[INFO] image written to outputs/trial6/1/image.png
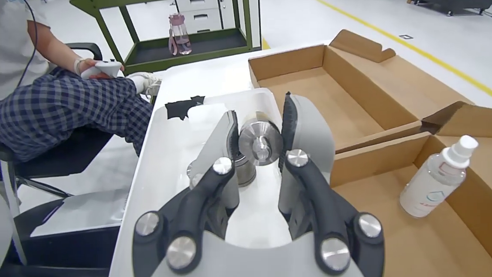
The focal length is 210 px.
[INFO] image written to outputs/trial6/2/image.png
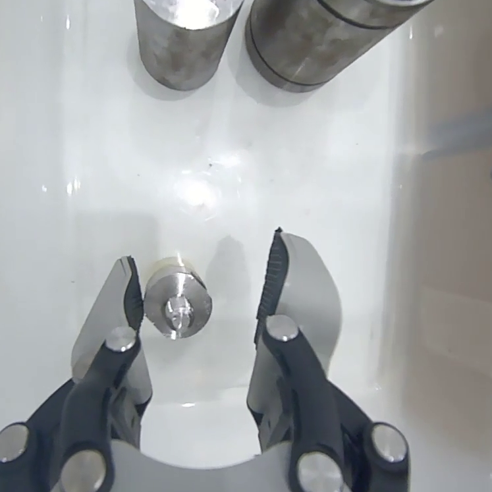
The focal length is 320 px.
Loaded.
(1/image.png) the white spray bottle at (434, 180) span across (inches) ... 1.6
